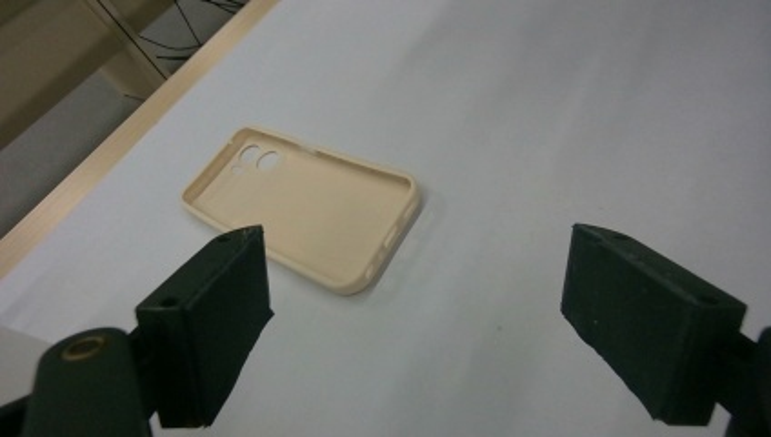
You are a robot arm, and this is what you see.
The physical width of the beige phone case comes out to 8.1 centimeters.
The camera sees the beige phone case at a depth of 25.0 centimeters.
